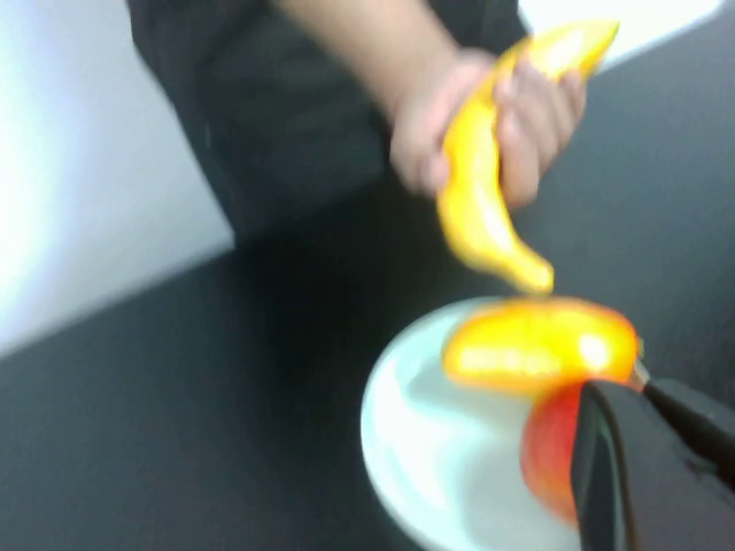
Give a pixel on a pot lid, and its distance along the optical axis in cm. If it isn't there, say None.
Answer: None
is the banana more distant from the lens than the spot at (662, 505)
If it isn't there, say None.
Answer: yes
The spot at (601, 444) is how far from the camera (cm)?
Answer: 8.8 cm
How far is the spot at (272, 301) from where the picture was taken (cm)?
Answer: 58.7 cm
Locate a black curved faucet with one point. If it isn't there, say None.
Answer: None
